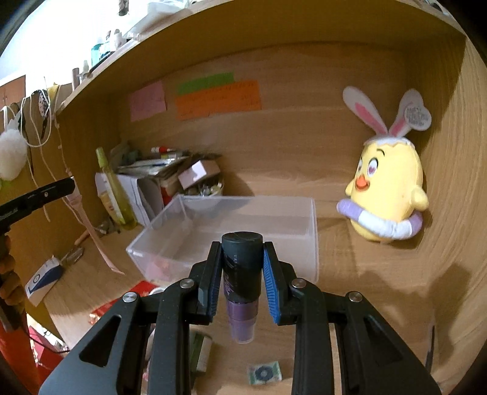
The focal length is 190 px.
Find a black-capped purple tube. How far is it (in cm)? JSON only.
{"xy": [242, 282], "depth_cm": 10.6}
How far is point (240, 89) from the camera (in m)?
0.34
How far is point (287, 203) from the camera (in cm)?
30.5
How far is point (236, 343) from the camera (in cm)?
17.8
